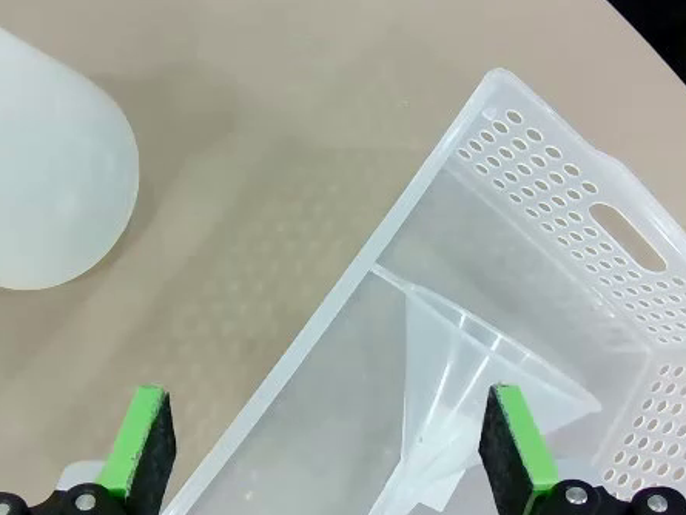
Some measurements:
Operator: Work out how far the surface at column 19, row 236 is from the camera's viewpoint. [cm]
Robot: The z-distance from the camera to the surface at column 19, row 236 is 17.9 cm.
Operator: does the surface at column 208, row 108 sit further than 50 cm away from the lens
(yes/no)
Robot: No
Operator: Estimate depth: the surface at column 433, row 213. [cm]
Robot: Along the camera's viewing axis, the surface at column 433, row 213 is 28.5 cm out.
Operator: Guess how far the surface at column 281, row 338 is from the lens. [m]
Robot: From the lens, the surface at column 281, row 338 is about 0.262 m away.
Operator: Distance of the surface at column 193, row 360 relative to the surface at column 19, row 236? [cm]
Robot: The direct distance between the surface at column 19, row 236 and the surface at column 193, row 360 works out to 10.3 cm.
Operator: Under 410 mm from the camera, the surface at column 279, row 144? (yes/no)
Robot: Yes
